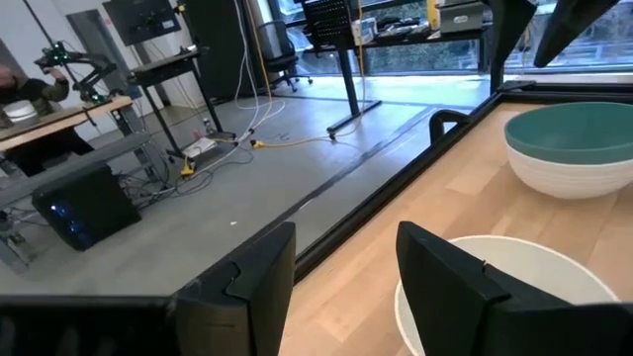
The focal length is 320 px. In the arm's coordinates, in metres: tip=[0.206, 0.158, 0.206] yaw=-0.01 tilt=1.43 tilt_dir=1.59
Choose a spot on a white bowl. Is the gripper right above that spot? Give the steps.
White bowl: at (564, 181)
Going straight down, the gripper lands: below the image
Offset right in the image ≈ 0.252 m
Offset up in the image ≈ 0.246 m
Image right, in the arm's axes = (cos(yaw), sin(yaw)) = (cos(-0.01), sin(-0.01)) = (1.000, -0.010)
Image up, in the arm's axes = (-sin(yaw), cos(yaw)) = (0.010, 1.000)
Move = offset right × image right + offset up × image up = 0.252 × (1.000, -0.010) + 0.246 × (0.010, 1.000) = (0.254, 0.243) m
New position = tip + move = (0.206, 0.158) + (0.254, 0.243) = (0.460, 0.401) m
Distance to move = √(0.254² + 0.243²) = 0.352 m
Lined up (within 0.02 m)? 0.352 ≥ 0.02, so no
